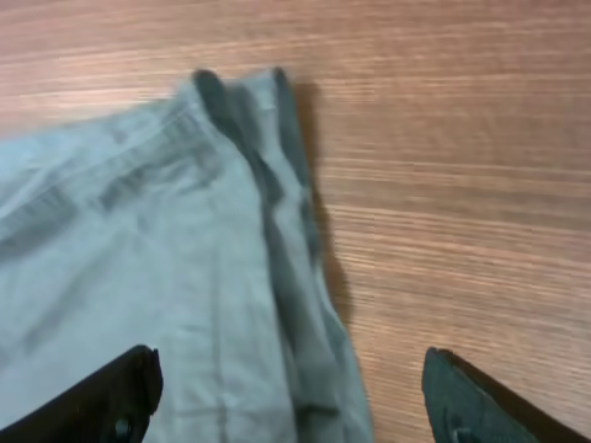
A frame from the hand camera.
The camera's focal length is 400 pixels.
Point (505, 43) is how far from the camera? About 189 mm.
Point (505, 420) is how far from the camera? About 63 mm.
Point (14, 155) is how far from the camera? About 276 mm.
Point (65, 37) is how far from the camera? About 278 mm.
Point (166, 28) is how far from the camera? About 252 mm.
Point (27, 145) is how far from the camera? About 273 mm.
